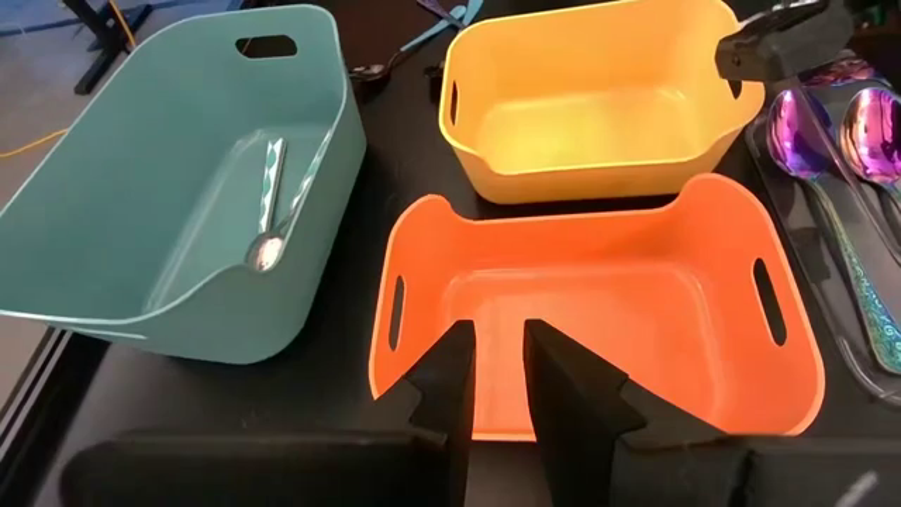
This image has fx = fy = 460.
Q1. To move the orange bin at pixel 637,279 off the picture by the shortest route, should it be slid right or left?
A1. right

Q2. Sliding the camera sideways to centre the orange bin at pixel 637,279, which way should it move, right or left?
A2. right

